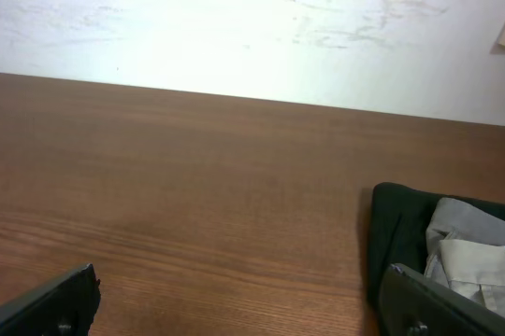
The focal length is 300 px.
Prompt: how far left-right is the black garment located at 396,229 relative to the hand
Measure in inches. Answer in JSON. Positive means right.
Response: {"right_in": 6.4}

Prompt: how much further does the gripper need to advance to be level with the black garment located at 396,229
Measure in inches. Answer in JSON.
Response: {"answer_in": 7.4}

